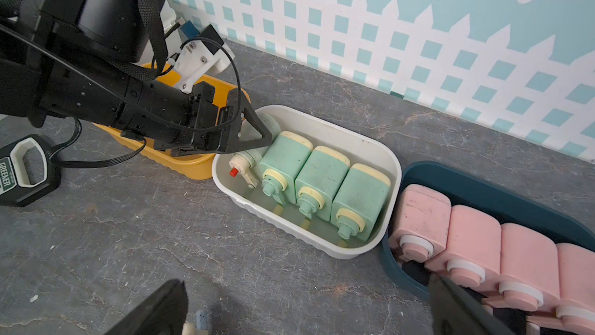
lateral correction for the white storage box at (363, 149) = right
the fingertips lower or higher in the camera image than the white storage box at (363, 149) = lower
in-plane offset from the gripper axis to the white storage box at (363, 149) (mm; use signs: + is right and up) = [88, -75]
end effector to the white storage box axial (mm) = 290
